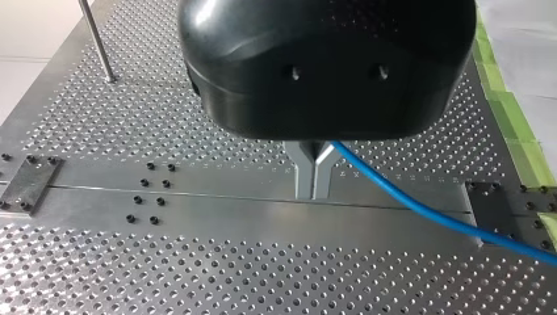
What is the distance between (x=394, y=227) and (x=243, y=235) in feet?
0.64

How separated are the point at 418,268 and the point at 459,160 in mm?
203

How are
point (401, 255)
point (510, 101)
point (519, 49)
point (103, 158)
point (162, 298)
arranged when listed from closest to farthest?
point (162, 298), point (401, 255), point (103, 158), point (510, 101), point (519, 49)

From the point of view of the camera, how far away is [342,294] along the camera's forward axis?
0.46 meters

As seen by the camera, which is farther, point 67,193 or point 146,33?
point 146,33

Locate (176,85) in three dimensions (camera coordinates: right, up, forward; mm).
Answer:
(-186, 147, 699)

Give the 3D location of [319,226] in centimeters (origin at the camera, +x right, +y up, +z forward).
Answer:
(4.8, -7.3, 51.7)

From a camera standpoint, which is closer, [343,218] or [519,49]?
[343,218]

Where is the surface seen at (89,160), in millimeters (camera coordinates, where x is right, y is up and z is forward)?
(-280, 13, 582)

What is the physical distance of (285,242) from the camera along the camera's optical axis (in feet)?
1.65

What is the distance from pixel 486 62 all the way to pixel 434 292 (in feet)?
1.66

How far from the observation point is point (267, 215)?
52.6 centimetres

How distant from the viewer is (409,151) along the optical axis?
1.994 ft

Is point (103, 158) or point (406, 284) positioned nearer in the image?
point (406, 284)

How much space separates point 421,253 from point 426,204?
79mm

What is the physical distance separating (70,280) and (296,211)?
281 mm

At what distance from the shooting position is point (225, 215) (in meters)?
0.53

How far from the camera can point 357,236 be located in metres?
0.51

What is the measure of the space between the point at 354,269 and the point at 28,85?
1.81 m

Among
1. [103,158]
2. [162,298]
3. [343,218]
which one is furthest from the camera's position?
[103,158]

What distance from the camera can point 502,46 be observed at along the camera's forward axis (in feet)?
2.64

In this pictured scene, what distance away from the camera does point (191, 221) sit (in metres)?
0.52

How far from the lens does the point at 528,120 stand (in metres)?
0.66
